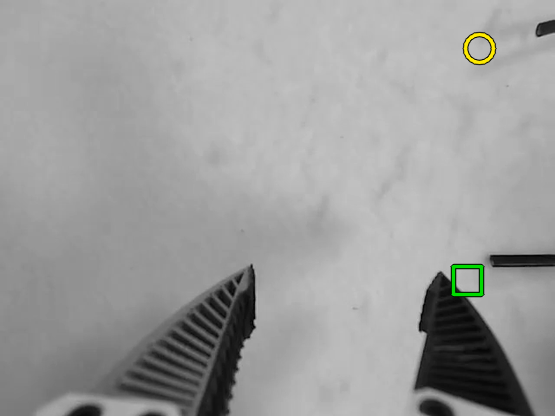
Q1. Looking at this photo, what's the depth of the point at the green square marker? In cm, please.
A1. The distance from the camera to the point at the green square marker is 14.7 cm.

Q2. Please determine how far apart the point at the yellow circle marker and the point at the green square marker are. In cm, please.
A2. The point at the green square marker lies at a distance from the point at the yellow circle marker of about 8.9 cm.

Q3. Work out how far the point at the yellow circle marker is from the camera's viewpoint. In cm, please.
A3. Along the camera's viewing axis, the point at the yellow circle marker is 15.4 cm out.

